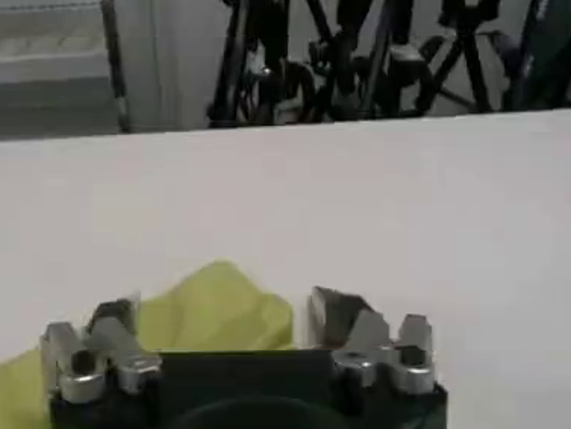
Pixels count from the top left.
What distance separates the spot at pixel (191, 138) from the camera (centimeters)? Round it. 38 cm.
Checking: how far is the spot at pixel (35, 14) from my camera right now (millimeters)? 989 mm.
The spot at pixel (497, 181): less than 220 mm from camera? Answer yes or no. No.
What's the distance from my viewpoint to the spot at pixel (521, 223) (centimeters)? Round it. 29 cm.
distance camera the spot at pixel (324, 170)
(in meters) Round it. 0.34 m.
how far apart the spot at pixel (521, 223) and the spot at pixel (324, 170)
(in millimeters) 118 mm.
